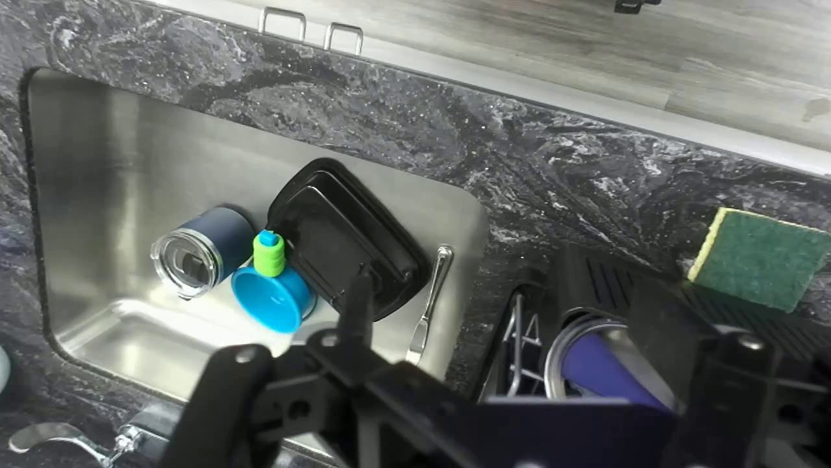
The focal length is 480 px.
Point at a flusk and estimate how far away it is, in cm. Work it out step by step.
Pixel: (228, 235)
Endpoints: (162, 279), (249, 221)
Span in the image = √((249 - 162)² + (279 - 221)²) = 105 px
Actual span ≈ 13.0 cm
Depth = focal length · actual span / span in the image = 480 · 13.0 / 105 = 59.4 cm
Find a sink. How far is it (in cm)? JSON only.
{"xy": [78, 195], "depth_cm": 64.0}
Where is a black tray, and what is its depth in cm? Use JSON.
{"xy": [328, 223], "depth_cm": 57.1}
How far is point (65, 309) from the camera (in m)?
0.67
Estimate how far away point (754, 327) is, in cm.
34.6
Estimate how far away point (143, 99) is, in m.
0.63
